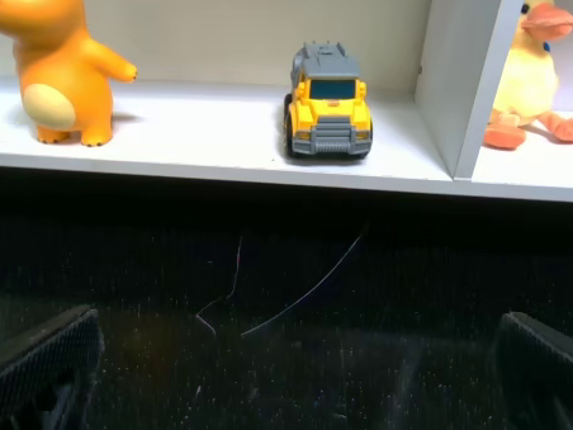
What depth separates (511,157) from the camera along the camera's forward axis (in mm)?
320

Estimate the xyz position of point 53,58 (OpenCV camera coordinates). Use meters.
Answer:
(-0.170, -0.114, 0.291)

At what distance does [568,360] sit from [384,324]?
23.6 centimetres

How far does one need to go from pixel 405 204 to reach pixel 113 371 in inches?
12.57

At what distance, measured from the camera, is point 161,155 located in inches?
12.42

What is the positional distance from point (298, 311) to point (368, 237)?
0.385 feet

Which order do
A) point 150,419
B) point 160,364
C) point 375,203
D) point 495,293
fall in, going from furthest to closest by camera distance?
point 375,203, point 495,293, point 160,364, point 150,419

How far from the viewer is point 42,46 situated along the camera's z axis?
0.29 meters

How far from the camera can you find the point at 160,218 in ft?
1.35

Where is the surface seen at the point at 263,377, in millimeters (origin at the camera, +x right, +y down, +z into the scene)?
(-15, 104, 263)

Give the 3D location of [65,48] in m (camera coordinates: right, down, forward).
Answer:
(-0.162, -0.122, 0.292)

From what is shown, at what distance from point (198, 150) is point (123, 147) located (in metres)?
0.06

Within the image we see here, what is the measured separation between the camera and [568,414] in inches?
2.93

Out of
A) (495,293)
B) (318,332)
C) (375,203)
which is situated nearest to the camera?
(318,332)

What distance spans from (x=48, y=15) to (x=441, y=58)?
0.30m

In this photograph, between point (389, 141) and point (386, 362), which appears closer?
point (386, 362)

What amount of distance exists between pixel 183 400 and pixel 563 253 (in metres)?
0.35

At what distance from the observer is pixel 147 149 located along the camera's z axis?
1.069ft

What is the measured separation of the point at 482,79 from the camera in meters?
0.25

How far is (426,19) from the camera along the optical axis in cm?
41.2

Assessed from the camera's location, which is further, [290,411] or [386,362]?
[386,362]

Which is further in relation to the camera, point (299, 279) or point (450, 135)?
point (299, 279)

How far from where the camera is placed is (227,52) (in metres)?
0.45
